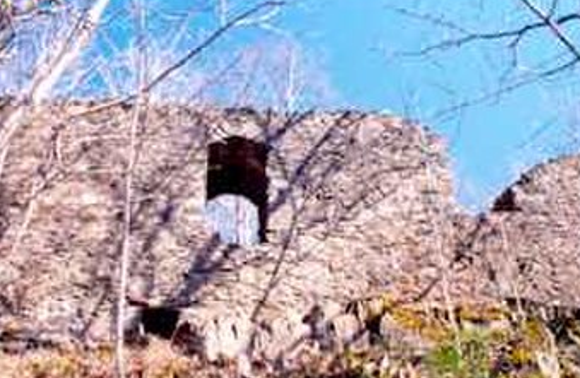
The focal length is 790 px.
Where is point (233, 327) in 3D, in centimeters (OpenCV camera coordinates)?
(-58, 143, 803)

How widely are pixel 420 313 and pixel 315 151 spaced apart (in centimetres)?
277

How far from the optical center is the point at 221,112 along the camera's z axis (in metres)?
10.2

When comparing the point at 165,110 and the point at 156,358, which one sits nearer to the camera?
the point at 156,358

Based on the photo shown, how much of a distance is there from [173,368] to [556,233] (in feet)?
17.0

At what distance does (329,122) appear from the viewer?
10.3 m

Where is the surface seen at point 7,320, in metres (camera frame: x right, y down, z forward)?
(-3.10, 1.44, 8.40)

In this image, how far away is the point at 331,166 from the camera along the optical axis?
392 inches

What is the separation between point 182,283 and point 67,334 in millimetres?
1418

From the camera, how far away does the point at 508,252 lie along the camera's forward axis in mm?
9549

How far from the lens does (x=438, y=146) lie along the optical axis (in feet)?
33.7

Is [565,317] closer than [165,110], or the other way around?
[565,317]

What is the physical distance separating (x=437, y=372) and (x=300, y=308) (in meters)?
2.54

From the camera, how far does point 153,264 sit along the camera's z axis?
358 inches

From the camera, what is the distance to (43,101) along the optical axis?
31.4 ft

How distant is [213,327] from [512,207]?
14.0 feet

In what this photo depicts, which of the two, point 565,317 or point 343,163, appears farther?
point 343,163

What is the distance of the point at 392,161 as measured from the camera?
33.1 feet

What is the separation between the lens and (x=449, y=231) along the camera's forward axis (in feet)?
31.7

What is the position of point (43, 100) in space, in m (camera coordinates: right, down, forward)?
(-2.89, -1.04, 9.16)

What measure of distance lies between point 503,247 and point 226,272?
3315 millimetres
